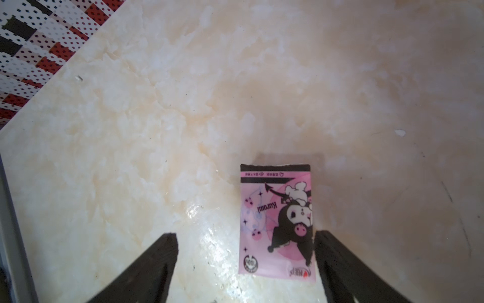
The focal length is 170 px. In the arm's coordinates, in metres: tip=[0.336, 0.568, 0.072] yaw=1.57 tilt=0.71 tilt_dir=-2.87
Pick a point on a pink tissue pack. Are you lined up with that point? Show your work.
Pink tissue pack: at (275, 222)
Going straight down, the gripper lands at: (252, 234)
Gap right in the picture ≈ 0.017 m
Gap up in the picture ≈ 0.009 m
Picture right, in the arm's axes = (cos(yaw), sin(yaw)) = (cos(1.57), sin(1.57)) = (0.001, 1.000)
Picture up, in the arm's axes = (-sin(yaw), cos(yaw)) = (-1.000, 0.001)
Move = gap right × picture right + gap up × picture up = 0.017 × (0.001, 1.000) + 0.009 × (-1.000, 0.001) = (-0.009, 0.017) m
Target = tip + move = (0.336, 0.568) + (-0.009, 0.017) = (0.327, 0.585) m
Length of the move = √((-0.009)² + 0.017²) = 0.019 m
Lined up (within 0.02 m)? 0.019 < 0.02, so yes
